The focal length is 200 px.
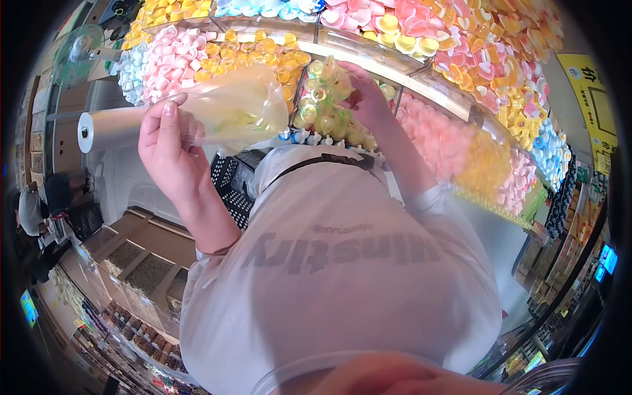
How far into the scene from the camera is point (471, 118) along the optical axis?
1.856ft

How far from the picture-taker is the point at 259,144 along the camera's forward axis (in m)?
1.267

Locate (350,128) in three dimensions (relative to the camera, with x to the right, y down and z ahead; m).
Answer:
(0.112, -0.221, 0.588)

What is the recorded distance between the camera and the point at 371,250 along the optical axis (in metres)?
0.226

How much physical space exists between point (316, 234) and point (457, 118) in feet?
2.289

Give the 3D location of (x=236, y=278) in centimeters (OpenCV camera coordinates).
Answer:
(-9.1, 9.1, 21.4)

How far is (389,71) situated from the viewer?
0.514 meters

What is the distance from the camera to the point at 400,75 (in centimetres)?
51.4

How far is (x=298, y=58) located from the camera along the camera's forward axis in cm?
47.3

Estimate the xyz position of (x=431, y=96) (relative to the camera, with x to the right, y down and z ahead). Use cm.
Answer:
(39.0, -34.8, 52.5)

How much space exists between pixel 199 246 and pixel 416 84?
0.733 m

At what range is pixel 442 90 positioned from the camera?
0.512 m

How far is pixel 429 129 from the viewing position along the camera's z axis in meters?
0.516

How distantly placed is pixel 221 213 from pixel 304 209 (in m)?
0.130

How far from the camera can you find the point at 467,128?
0.526 m

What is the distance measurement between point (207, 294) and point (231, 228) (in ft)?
0.459

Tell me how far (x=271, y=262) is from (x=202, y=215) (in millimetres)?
117
